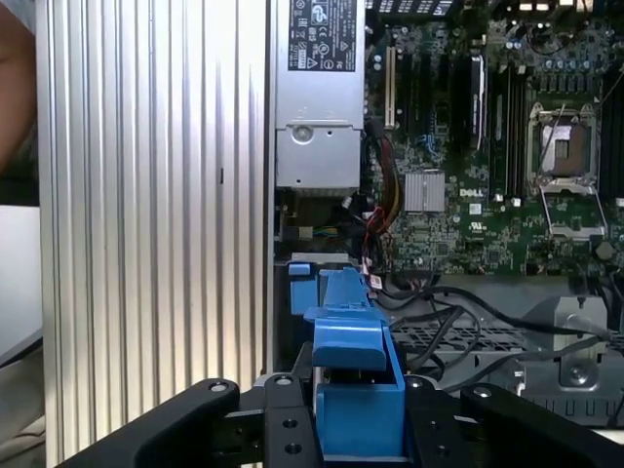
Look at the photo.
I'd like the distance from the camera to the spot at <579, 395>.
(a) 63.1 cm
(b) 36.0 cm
(b) 36.0 cm
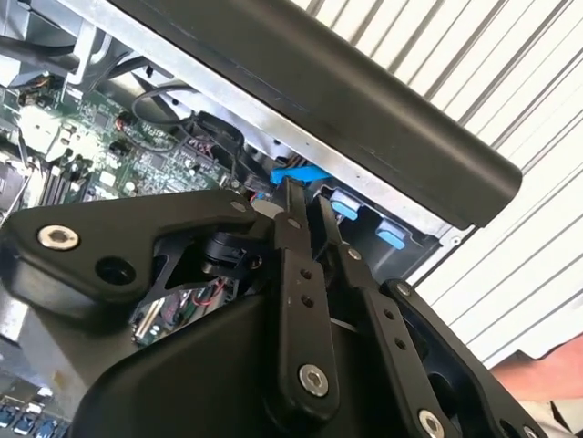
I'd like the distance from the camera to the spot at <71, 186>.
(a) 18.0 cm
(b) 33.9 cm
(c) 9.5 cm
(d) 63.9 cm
(b) 33.9 cm
